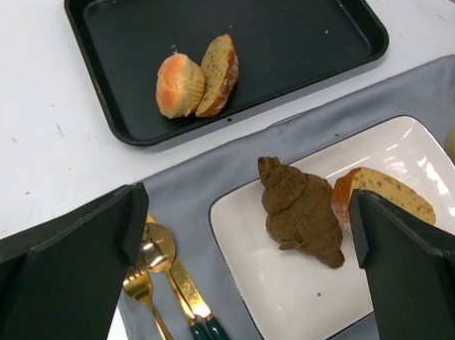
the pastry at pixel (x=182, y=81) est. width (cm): 4.9
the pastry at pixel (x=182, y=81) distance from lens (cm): 38.7
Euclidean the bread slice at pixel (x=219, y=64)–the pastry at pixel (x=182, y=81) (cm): 4.7
